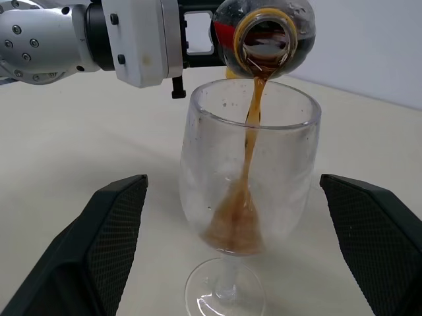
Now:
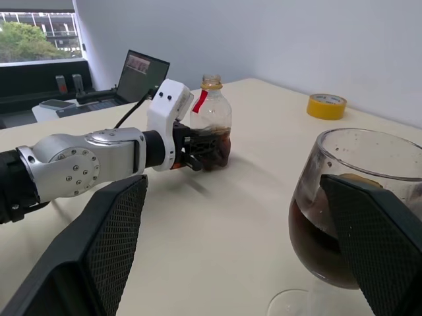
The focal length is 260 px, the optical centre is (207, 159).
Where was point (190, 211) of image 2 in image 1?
hidden
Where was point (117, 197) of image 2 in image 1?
on the gripper
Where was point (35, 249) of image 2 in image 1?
out of view
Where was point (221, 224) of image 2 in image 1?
hidden
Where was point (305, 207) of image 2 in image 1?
moved
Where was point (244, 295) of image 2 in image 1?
[167, 261]
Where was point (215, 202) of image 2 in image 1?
hidden
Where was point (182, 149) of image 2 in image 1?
moved
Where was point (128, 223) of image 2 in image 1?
on the gripper
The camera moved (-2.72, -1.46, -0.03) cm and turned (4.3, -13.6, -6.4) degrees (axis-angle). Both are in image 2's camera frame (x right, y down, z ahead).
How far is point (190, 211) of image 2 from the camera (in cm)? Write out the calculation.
In image 1: hidden, so can't triangulate
Depth by eye ≈ 34.2 cm
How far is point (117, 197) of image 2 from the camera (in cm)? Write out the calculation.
In image 1: it moves with the camera, so can't triangulate
Depth by eye ≈ 7.5 cm
